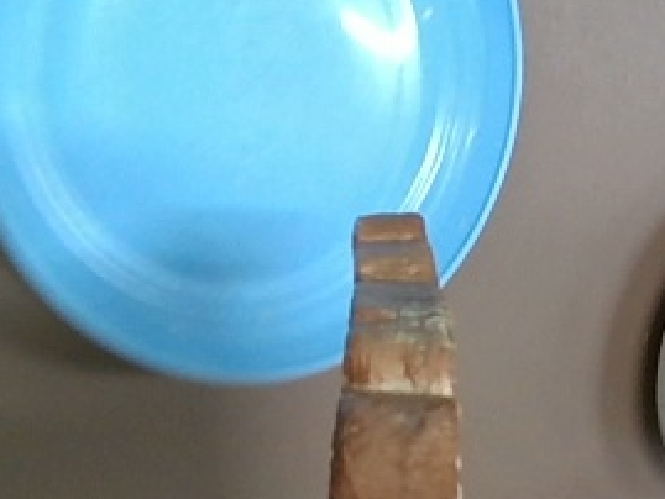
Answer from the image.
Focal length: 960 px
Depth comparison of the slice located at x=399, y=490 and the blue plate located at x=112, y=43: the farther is the blue plate.
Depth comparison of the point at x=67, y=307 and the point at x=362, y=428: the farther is the point at x=67, y=307.
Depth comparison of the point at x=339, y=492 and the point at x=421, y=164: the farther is the point at x=421, y=164.
